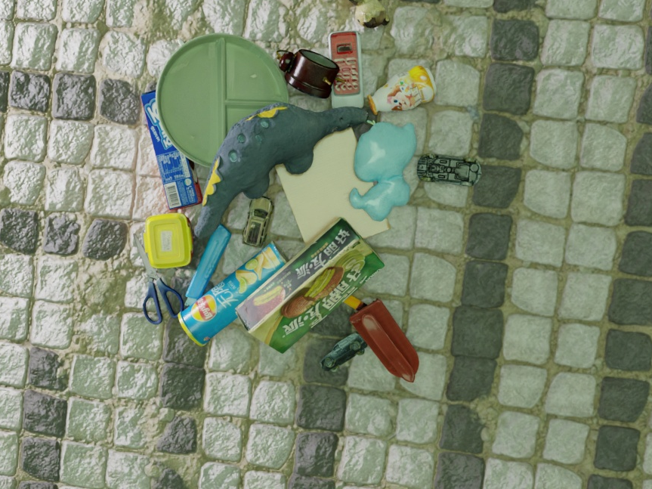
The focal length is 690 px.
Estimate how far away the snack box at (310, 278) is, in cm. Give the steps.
Edge pixels: (252, 336), (365, 242)
Physical span across the line of sight ~ 24.4 cm
Span in pixels = sqrt((365 - 252)**2 + (336 - 242)**2) = 147 px
Depth = focal length * physical span / span in pixels = 690 * 24.4 / 147 = 114.5 cm
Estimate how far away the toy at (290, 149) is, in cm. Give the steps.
Edge pixels: (193, 236), (372, 114)
Physical span across the line of sight ~ 35.5 cm
Span in pixels = sqrt((372 - 193)**2 + (236 - 114)**2) = 217 px
Depth = focal length * physical span / span in pixels = 690 * 35.5 / 217 = 112.9 cm
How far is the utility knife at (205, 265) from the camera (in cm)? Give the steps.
Edge pixels: (225, 227), (187, 306)
Physical span across the line of sight ~ 15.5 cm
Span in pixels = sqrt((225 - 187)**2 + (306 - 227)**2) = 88 px
Depth = focal length * physical span / span in pixels = 690 * 15.5 / 88 = 121.5 cm
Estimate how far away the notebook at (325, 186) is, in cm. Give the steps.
Edge pixels: (327, 135), (366, 237)
Physical span across the line of sight ~ 18.9 cm
Span in pixels = sqrt((366 - 327)**2 + (237 - 135)**2) = 109 px
Depth = focal length * physical span / span in pixels = 690 * 18.9 / 109 = 119.6 cm
